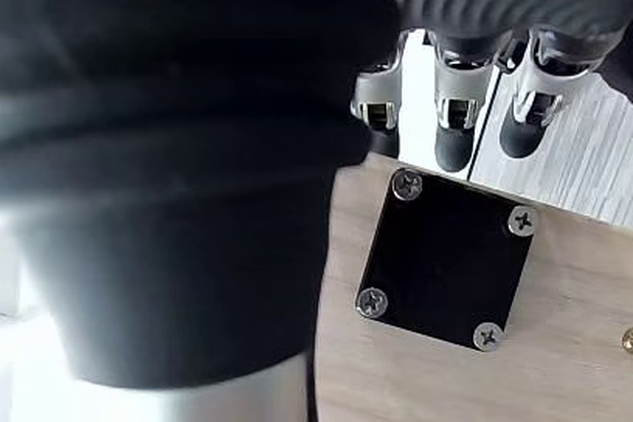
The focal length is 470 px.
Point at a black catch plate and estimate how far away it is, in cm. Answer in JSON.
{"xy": [467, 276], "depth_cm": 17.5}
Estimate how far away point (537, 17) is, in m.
0.085
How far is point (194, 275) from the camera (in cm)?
5.6
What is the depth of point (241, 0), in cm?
4.8
